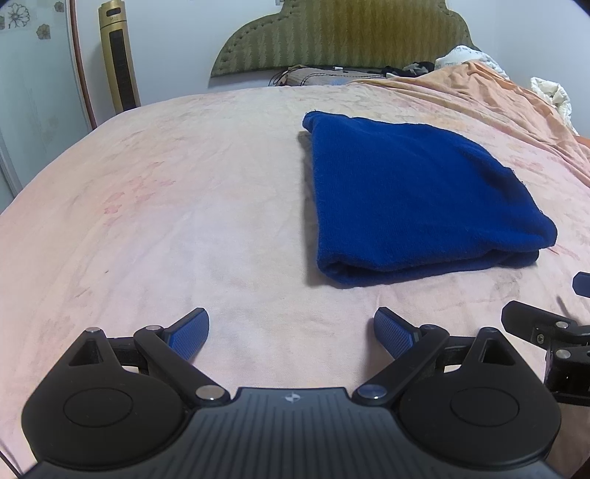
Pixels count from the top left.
**Between the spot at (220, 168) and the spot at (103, 293), what's the distance?
A. 39 centimeters
B. 19 centimeters
C. 165 centimeters
D. 80 centimeters**
B. 19 centimeters

**How far from the spot at (187, 93) is the spot at (433, 330)?
A. 86 centimeters
B. 161 centimeters**
B. 161 centimeters

**how about the spot at (140, 68), is it farther than 210 centimeters from the camera
A. Yes
B. No**
B. No

**Judge whether the spot at (187, 93) lies more than 200 centimeters away from the camera.
A. Yes
B. No**
B. No

**Let me know the depth of the spot at (433, 330).
A. 5 centimeters
B. 18 centimeters
C. 9 centimeters
D. 2 centimeters**
C. 9 centimeters

**how far is the spot at (140, 68) from the spot at (405, 18) in real life
A. 158 centimeters
B. 245 centimeters**
A. 158 centimeters

**Need depth of the spot at (103, 293) from the camera.
A. 50 centimeters
B. 88 centimeters
C. 16 centimeters
D. 28 centimeters**
C. 16 centimeters

